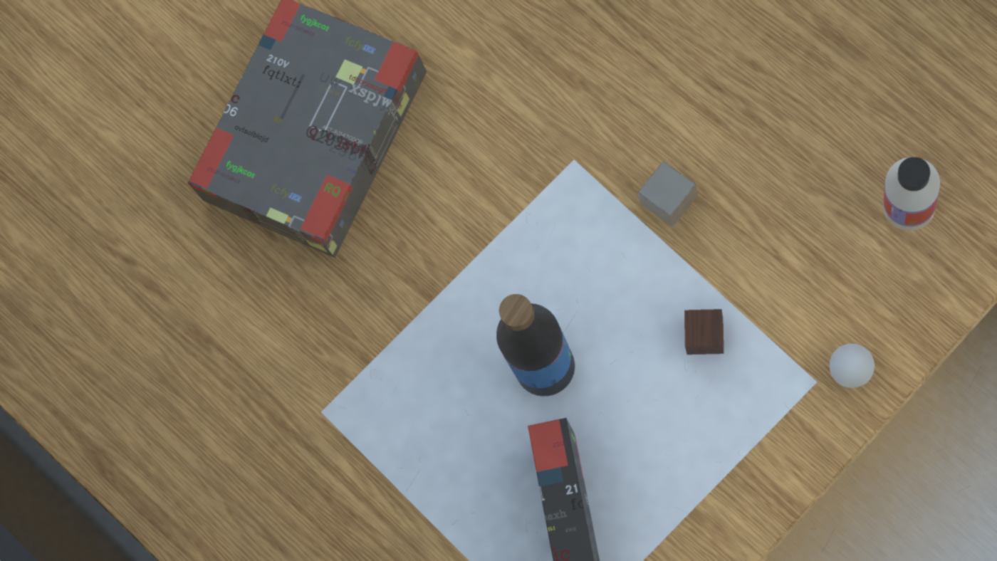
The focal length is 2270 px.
camera to the cube @ (703, 332) distance pls
Round it. ~2.2 metres
Estimate the distance between the camera and the ball @ (852, 365). Round it. ~2.2 metres
How far is pixel (164, 535) from where the picture was taken? Round it. ~2.3 metres
Pixel (337, 209) is how far from the camera? Round it. ~2.2 metres
Now find how far pixel (164, 535) is from the ball @ (852, 365). Round it. ~0.7 metres
